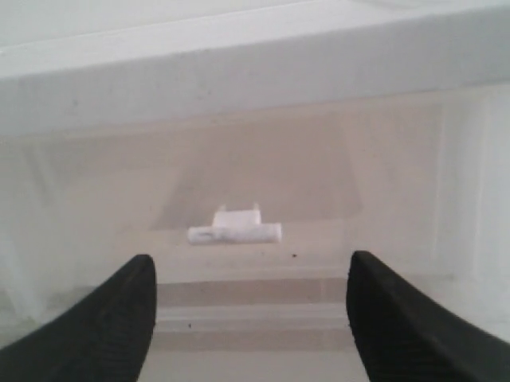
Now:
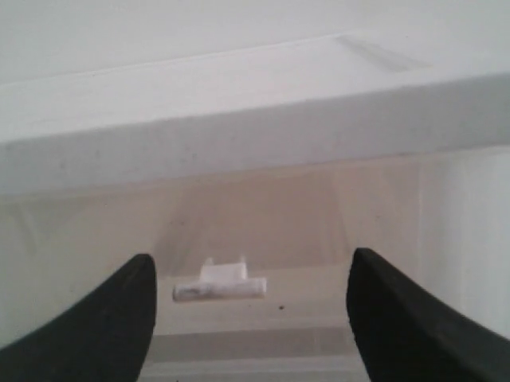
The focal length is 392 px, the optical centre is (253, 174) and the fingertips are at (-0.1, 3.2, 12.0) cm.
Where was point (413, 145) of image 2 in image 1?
[436, 80]
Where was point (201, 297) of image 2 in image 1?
[214, 241]
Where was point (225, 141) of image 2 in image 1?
[243, 77]
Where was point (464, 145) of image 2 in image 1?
[490, 79]
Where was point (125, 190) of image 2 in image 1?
[139, 130]
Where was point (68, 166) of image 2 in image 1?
[80, 104]
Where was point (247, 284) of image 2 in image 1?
[261, 229]
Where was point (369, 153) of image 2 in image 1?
[391, 89]
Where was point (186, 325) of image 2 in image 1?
[199, 273]
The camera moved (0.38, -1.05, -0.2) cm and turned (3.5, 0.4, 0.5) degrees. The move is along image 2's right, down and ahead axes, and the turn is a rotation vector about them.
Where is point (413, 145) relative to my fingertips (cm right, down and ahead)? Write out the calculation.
Same point in image 1: (436, 80)
Lens distortion: small
Corrected for the turn = (436, 80) rotated by (-3.5, -0.4, -0.5) degrees = (430, 104)
Shift in y = 104 − 145 = -41 px
Pixels from centre = 104 − 174 = -70 px
Depth = (focal length × move down − pixels from centre × move ahead) ÷ shift = (392 × (-1.05) − (-70) × (-0.2)) ÷ (-41) = (-411.6 − 14) ÷ (-41) = -425.6 ÷ (-41) = 10.4 cm
Right of the camera = (x − centre x) × depth ÷ focal length = (413 − 253) × 10.4 ÷ 392 = 4.2 cm
Down from the camera = (y − centre y) × depth ÷ focal length = (145 − 174) × 10.4 ÷ 392 = -0.8 cm
From the fingertips = (right, down, depth) − fingertips = (4.2, -0.8, 10.4) − (-0.1, 3.2, 12.0) = (4.3, -4.0, -1.6) cm
Between the fingers? no
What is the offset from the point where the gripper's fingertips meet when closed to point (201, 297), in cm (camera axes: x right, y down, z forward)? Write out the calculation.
Same point in image 1: (214, 241)
Lens distortion: small
Corrected for the turn = (214, 241) rotated by (-3.5, -0.4, -0.5) degrees = (211, 266)
Shift in y = 266 − 297 = -31 px
Pixels from centre = 266 − 174 = 92 px
Depth = (focal length × move down − pixels from centre × move ahead) ÷ shift = (392 × (-1.05) − 92 × (-0.2)) ÷ (-31) = (-411.6 − (-18.4)) ÷ (-31) = -393.2 ÷ (-31) = 12.7 cm
Right of the camera = (x − centre x) × depth ÷ focal length = (201 − 253) × 12.7 ÷ 392 = -1.7 cm
Down from the camera = (y − centre y) × depth ÷ focal length = (297 − 174) × 12.7 ÷ 392 = 4.0 cm
From the fingertips = (right, down, depth) − fingertips = (-1.7, 4.0, 12.7) − (-0.1, 3.2, 12.0) = (-1.6, 0.8, 0.7) cm
Between the fingers? maybe
